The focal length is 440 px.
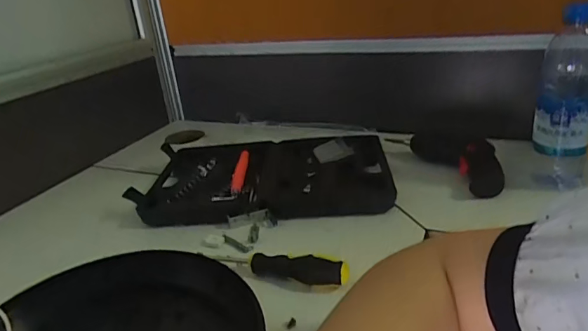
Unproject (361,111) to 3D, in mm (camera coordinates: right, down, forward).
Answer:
(146, -118, 962)

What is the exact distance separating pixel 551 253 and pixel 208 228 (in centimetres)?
40.9

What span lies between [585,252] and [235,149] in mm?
574

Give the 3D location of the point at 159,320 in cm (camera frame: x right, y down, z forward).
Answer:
(-12.1, 14.0, 39.9)

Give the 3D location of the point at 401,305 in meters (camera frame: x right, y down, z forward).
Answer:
(0.070, 0.091, 0.287)

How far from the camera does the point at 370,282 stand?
12.13 inches

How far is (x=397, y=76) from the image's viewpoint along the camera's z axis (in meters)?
0.756

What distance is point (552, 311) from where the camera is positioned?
0.223 meters

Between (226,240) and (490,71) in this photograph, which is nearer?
(226,240)

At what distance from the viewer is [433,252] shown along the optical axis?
0.314 meters

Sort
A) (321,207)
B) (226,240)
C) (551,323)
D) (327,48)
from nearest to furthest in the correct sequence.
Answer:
(551,323), (226,240), (321,207), (327,48)

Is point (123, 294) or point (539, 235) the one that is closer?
point (539, 235)

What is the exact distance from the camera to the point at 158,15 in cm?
95.5

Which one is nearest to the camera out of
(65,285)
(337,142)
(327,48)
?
(65,285)

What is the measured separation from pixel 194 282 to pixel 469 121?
0.501 metres

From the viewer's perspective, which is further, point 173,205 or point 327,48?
point 327,48

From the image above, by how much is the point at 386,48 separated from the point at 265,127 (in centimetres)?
28.4

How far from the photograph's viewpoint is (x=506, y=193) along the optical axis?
56.4 centimetres

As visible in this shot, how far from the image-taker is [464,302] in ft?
0.907

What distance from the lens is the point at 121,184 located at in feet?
2.407

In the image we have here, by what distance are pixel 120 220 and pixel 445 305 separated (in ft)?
1.571

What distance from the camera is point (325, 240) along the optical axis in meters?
0.517

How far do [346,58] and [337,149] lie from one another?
0.182 meters
